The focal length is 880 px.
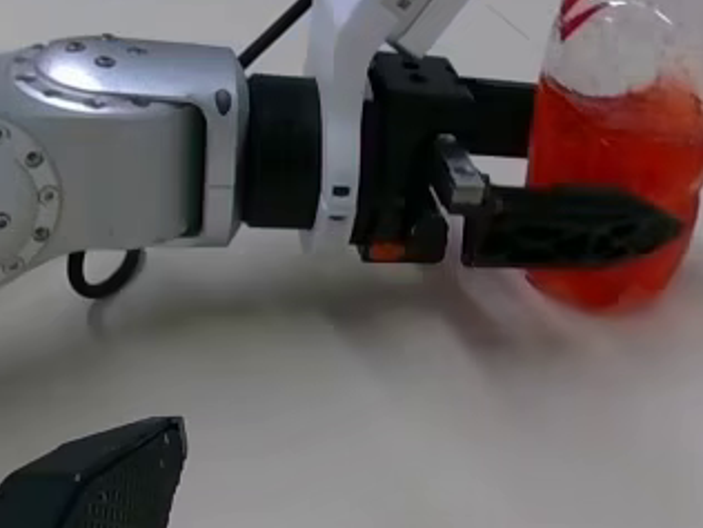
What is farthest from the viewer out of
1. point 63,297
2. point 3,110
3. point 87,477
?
point 63,297

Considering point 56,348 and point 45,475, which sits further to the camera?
point 56,348

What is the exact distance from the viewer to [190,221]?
0.917ft

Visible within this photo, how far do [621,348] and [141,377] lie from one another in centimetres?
16.5

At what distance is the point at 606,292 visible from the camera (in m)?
0.316

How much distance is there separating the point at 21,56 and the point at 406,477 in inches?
6.43

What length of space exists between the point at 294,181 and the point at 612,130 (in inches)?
3.94

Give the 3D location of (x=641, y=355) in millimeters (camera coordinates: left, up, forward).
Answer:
(-102, -32, 301)

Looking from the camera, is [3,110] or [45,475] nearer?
[45,475]

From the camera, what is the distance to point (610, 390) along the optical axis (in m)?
0.287

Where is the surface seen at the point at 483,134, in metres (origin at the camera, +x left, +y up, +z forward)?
(-0.045, 0.043, 0.303)

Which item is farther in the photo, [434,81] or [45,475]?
[434,81]

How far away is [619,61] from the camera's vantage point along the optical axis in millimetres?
269

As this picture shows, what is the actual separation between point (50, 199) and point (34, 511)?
0.628 ft

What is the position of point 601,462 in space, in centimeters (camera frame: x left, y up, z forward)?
(-7.7, -6.1, 26.2)

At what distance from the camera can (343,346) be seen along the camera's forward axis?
1.002ft

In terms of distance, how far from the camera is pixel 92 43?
10.46 inches

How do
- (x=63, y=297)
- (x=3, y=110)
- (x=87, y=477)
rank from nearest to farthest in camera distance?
1. (x=87, y=477)
2. (x=3, y=110)
3. (x=63, y=297)

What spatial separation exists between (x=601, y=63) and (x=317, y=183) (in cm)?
9.4

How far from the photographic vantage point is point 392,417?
0.913 ft

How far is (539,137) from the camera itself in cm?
29.7

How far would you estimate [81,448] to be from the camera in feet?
0.282
